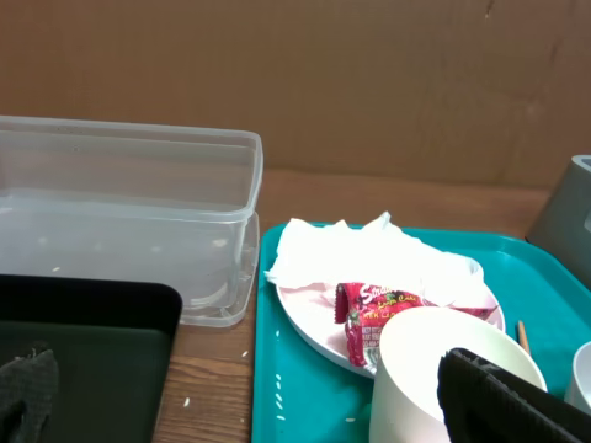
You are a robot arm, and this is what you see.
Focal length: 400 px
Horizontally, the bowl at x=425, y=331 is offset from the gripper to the right.
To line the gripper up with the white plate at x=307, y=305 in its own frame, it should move 47 mm right and 140 mm down.
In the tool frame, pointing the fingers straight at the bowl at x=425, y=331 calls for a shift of 94 mm right and 75 mm down.
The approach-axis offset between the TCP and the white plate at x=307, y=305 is 202 mm.
